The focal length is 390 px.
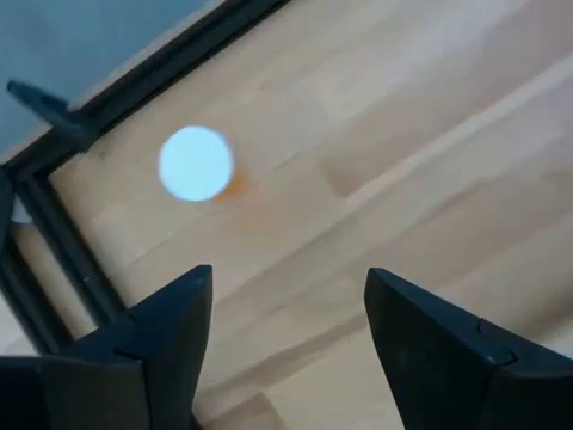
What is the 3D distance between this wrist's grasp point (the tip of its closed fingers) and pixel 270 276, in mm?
191

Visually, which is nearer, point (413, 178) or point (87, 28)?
point (413, 178)

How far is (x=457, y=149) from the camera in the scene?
0.29 m

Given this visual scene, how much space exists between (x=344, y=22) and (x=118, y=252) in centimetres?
24.8

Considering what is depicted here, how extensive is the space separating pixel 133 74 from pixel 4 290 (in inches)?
7.78

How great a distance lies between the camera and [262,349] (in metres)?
0.30

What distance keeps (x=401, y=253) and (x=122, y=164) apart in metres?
0.23

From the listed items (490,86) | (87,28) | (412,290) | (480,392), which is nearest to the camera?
(480,392)

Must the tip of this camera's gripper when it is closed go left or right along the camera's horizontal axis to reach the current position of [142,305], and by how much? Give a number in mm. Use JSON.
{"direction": "left", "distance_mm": 30}

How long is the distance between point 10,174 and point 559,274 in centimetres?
41.6

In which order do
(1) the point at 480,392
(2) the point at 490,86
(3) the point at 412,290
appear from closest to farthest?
(1) the point at 480,392 < (3) the point at 412,290 < (2) the point at 490,86

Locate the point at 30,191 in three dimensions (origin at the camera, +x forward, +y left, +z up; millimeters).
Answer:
(287, 202, 18)

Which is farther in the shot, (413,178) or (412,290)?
(413,178)

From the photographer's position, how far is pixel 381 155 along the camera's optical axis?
0.29 meters

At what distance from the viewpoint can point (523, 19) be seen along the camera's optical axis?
283mm

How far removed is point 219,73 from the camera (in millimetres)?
293

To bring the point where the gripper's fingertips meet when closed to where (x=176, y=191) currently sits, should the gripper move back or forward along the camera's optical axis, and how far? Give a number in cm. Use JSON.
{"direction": "forward", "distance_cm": 12.1}

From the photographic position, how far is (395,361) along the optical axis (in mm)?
90

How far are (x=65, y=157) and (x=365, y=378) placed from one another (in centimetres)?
29.2

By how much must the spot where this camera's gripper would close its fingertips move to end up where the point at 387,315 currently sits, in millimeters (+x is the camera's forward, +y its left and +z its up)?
(-17, -22, -4)

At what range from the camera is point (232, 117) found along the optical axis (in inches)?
11.60

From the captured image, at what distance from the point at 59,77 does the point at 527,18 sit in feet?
4.18

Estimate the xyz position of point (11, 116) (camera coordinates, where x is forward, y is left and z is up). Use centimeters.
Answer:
(116.7, 88.4, 31.7)

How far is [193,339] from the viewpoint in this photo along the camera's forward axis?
0.259 ft

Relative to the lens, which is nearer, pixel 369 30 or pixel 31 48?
pixel 369 30

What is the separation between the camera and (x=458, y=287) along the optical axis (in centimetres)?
29.2

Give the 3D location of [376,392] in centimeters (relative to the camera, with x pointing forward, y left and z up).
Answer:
(29.8, -6.8, -13.5)
